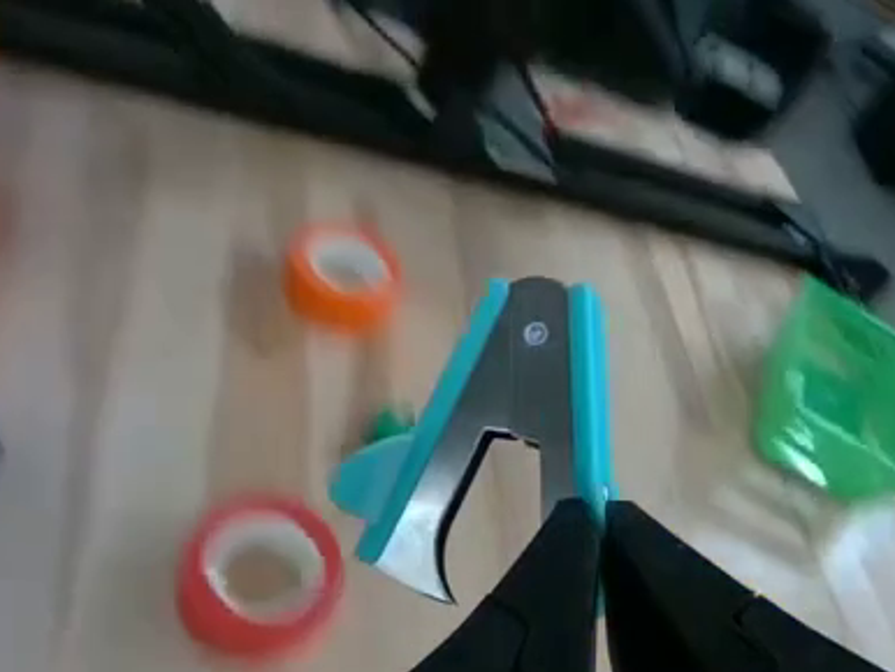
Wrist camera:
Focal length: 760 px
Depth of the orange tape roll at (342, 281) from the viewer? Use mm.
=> 402 mm
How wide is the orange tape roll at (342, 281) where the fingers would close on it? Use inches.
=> 2.3 in
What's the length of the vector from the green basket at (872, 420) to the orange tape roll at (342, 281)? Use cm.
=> 39.4 cm
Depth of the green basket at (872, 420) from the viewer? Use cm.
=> 56.0 cm
